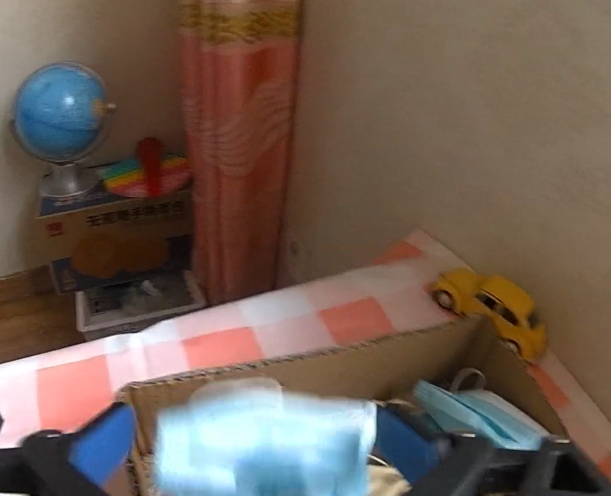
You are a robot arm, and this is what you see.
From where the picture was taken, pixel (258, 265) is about 85.7 centimeters away.
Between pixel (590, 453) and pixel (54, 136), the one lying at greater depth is pixel (54, 136).
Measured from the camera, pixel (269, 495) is 11.7 centimeters away.
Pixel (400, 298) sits 37.7 centimeters from the camera.
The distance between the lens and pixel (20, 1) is 67.9 centimeters.
